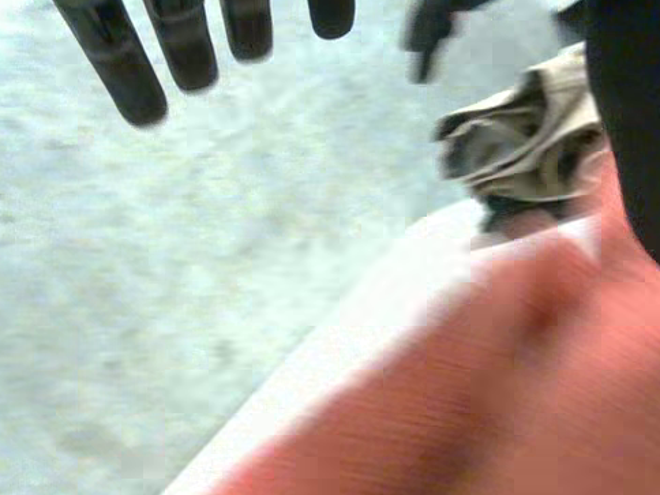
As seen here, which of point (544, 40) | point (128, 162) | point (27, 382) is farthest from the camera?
point (544, 40)

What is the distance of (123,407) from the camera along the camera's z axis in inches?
24.49

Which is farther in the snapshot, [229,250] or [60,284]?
[229,250]

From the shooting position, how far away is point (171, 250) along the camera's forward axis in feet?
2.291

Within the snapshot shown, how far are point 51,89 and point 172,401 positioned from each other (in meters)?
0.412

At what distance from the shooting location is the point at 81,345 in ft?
2.006

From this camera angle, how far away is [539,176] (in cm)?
53.6

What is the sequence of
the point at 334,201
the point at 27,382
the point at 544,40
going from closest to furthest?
the point at 27,382 < the point at 334,201 < the point at 544,40

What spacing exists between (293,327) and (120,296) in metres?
0.243

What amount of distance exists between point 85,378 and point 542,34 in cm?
143.4

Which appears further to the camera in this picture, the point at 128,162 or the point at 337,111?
the point at 337,111

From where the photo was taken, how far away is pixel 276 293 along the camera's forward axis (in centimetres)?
77.2

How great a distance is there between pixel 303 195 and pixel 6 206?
0.404 meters

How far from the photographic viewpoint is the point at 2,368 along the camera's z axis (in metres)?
0.563

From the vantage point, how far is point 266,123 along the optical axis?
0.836 meters

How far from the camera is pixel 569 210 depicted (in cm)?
54.6

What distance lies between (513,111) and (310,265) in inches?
15.34

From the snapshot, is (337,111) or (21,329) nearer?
(21,329)

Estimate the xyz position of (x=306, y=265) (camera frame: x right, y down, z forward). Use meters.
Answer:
(-0.036, 0.026, 0.814)

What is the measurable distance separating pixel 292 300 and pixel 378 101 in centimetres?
43.8

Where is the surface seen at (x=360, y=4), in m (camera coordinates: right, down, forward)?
(0.061, -0.484, 1.039)

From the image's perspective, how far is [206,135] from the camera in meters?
0.768

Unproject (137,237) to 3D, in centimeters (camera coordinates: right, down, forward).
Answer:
(-24.2, -1.3, 67.6)
